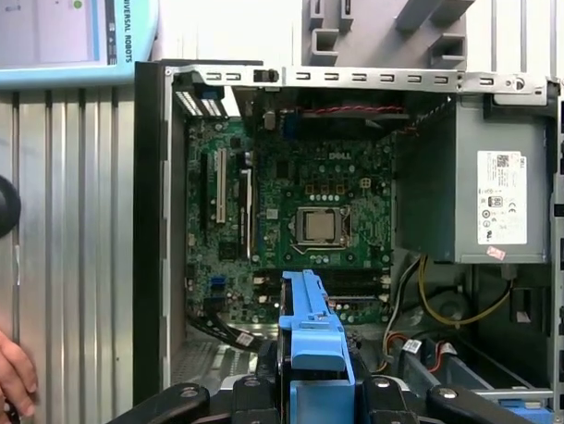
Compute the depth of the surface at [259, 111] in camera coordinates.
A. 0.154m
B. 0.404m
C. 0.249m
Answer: B
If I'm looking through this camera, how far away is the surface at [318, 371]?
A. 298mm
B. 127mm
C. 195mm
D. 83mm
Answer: B
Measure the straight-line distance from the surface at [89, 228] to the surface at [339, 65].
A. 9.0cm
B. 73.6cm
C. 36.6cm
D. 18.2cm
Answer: C
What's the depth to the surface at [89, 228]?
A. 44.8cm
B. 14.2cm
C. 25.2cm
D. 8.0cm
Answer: A
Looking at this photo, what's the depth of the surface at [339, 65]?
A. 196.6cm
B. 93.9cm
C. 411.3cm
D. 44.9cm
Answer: D
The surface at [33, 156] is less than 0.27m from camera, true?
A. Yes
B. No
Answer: B
